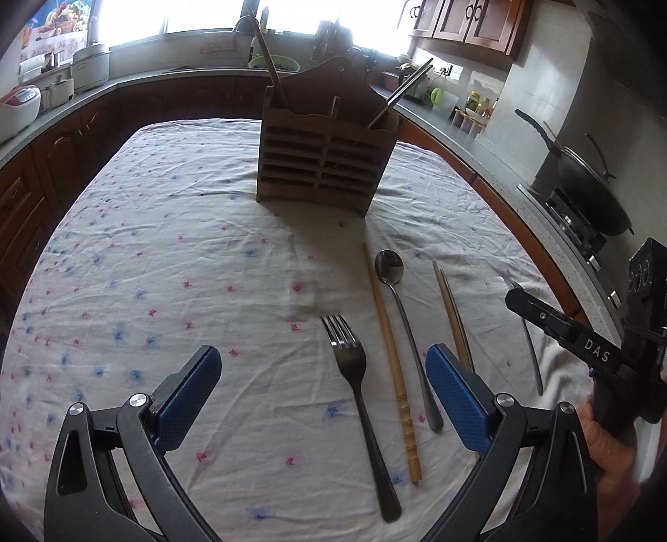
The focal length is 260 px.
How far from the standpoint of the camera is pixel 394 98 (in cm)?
24.9

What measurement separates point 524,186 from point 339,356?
0.836 meters

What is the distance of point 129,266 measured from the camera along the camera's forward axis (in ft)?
0.634

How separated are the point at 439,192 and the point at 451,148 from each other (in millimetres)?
358

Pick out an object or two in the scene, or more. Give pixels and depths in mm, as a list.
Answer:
- dark metal fork [359,375]: 172 mm
- speckled white tablecloth [166,272]: 201 mm

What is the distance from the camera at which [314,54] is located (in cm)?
118.7

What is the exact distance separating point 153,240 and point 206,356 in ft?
0.614

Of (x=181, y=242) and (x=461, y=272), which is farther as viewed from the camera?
(x=461, y=272)

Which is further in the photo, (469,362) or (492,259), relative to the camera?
(492,259)

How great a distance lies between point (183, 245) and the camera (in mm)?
225

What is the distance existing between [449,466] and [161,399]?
200 mm

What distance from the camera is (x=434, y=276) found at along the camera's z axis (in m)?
0.277

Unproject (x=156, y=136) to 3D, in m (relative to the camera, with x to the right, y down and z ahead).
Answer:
(-0.328, -0.274, 0.384)

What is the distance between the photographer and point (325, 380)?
175 mm

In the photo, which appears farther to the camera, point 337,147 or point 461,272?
point 461,272

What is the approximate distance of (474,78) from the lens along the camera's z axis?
96.8 cm

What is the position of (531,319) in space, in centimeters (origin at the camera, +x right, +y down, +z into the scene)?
(16.1, 3.5, 14.6)

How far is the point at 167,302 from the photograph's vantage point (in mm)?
183
